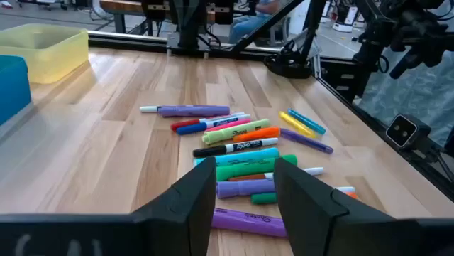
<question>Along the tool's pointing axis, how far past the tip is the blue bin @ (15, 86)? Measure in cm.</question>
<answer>Close to 24.7 centimetres.</answer>
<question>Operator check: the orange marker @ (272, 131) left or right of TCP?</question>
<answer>From what I can see, right.</answer>
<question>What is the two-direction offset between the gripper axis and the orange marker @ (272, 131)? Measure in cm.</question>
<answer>The in-plane displacement from the gripper axis to the orange marker @ (272, 131) amounts to 6.1 centimetres to the right and 7.7 centimetres down.</answer>
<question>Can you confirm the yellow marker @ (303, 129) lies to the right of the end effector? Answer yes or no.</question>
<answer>yes</answer>
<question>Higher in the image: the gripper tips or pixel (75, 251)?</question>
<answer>In the image, the gripper tips appear higher than pixel (75, 251).</answer>
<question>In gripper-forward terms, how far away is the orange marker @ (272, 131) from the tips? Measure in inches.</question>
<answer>Approx. 10.3 inches.</answer>
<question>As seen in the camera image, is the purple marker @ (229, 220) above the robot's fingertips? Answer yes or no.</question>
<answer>No.</answer>
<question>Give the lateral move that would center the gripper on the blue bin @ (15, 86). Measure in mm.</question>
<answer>Should be 332 millimetres to the left.</answer>
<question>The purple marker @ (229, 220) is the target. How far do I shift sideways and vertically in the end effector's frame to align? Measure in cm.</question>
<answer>To center the purple marker @ (229, 220) on the tool axis, the gripper moves 0.9 centimetres to the left and 10.7 centimetres down.</answer>
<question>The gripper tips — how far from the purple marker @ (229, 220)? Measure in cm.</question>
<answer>The fingertips are 13.9 centimetres from the purple marker @ (229, 220).</answer>
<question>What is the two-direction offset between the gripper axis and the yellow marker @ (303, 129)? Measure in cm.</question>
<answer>The in-plane displacement from the gripper axis to the yellow marker @ (303, 129) amounts to 12.0 centimetres to the right and 8.0 centimetres down.</answer>
